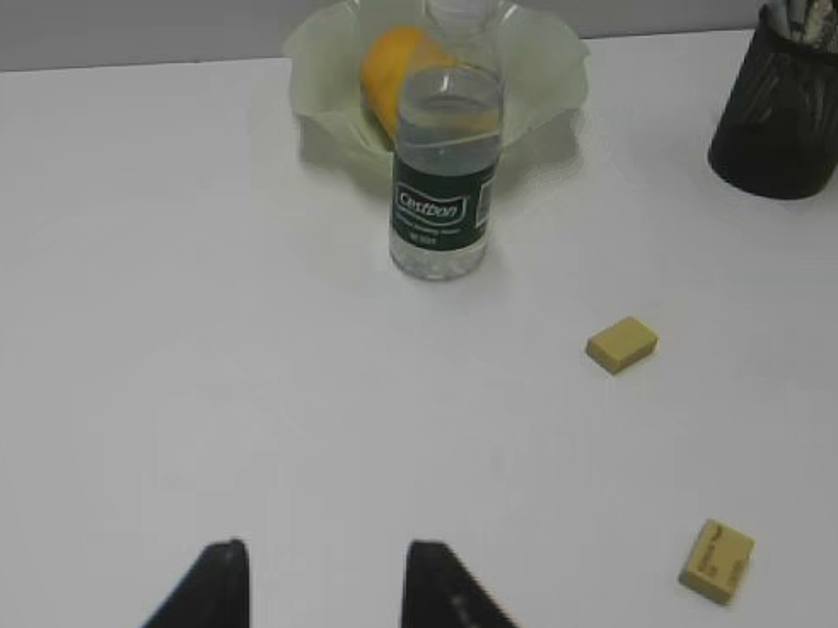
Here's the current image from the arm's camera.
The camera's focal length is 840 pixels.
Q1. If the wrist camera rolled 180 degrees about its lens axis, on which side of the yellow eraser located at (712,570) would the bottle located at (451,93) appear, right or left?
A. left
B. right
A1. B

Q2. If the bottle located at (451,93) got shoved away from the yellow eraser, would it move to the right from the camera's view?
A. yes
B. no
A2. B

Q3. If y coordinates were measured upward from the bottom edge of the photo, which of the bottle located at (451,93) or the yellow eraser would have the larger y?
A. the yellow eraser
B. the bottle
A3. B

